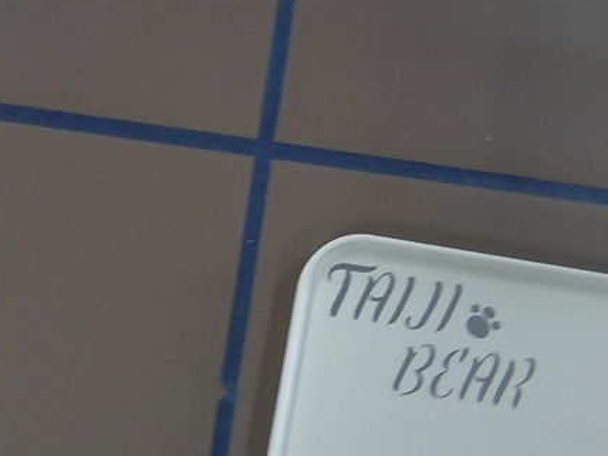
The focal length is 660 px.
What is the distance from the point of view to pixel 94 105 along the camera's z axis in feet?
1.181

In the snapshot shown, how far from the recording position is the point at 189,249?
1.205ft

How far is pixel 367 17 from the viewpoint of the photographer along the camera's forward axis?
14.91 inches

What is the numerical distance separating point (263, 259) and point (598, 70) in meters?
0.228

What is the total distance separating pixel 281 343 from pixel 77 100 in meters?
0.177

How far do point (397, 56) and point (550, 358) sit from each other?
197mm

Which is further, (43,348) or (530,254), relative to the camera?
(530,254)

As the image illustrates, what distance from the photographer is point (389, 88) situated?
0.381 m

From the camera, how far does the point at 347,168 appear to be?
0.378 metres

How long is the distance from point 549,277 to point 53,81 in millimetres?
302

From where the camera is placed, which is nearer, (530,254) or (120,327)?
(120,327)

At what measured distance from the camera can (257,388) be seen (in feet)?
1.222

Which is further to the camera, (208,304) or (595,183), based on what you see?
(595,183)

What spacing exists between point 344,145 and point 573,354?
18.1cm

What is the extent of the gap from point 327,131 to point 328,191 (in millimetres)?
34

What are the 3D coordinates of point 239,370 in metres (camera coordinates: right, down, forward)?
(-0.036, 0.079, 0.371)

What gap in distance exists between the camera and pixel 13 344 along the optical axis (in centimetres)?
35.6

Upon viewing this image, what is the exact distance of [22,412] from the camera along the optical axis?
14.04 inches

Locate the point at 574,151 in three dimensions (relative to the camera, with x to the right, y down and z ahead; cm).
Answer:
(16.0, -4.5, 39.5)

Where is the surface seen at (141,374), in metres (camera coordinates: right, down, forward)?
(-0.090, 0.081, 0.365)

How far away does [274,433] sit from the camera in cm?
36.8
